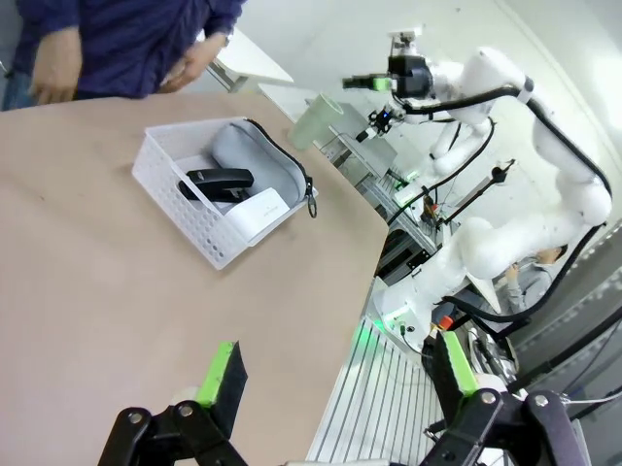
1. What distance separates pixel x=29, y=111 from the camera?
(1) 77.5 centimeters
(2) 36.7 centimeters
(2)
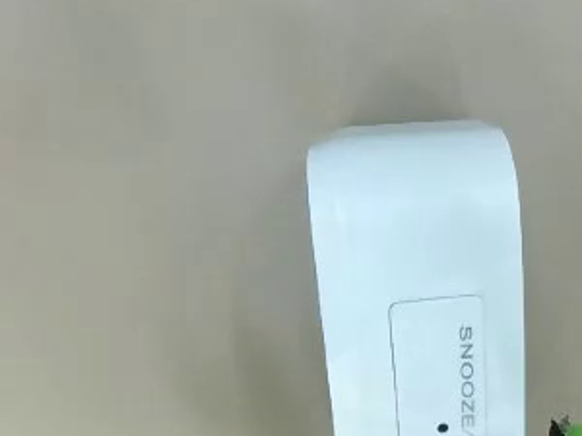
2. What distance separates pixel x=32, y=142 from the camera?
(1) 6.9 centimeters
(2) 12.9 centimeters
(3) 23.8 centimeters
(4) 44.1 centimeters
(3)
